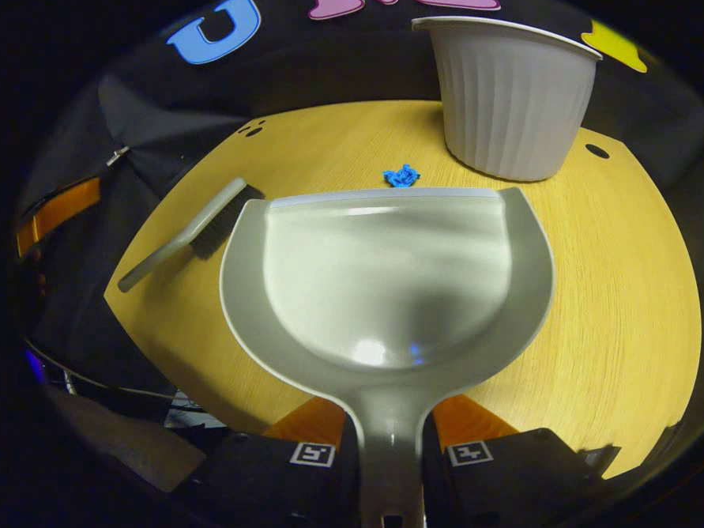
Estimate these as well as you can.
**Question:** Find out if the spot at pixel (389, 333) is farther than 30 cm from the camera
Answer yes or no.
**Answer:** no

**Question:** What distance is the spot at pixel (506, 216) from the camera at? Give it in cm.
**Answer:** 15.7 cm

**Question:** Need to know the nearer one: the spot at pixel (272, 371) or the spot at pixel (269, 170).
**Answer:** the spot at pixel (272, 371)

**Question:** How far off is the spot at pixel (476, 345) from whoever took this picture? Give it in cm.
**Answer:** 13.1 cm

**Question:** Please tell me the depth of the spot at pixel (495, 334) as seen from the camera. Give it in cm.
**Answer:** 12.7 cm

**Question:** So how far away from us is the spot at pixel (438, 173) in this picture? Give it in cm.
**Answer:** 30.1 cm

